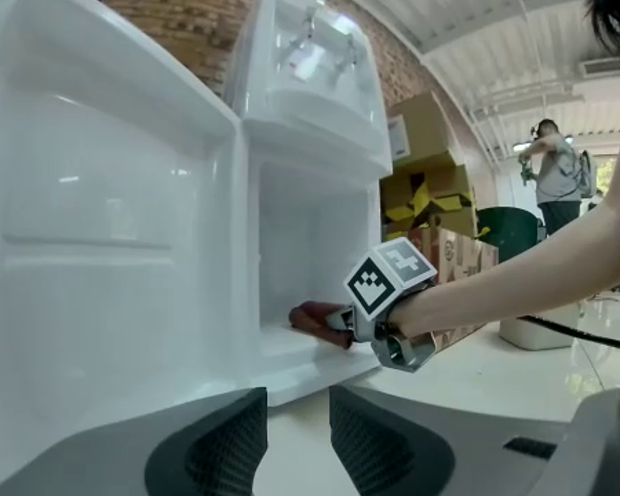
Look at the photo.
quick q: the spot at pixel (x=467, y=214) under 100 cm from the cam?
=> Yep.
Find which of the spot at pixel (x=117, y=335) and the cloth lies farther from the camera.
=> The cloth.
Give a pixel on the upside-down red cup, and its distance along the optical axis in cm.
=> I can't tell, because I don't see any upside-down red cup.
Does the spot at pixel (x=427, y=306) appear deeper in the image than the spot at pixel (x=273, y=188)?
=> Nope.
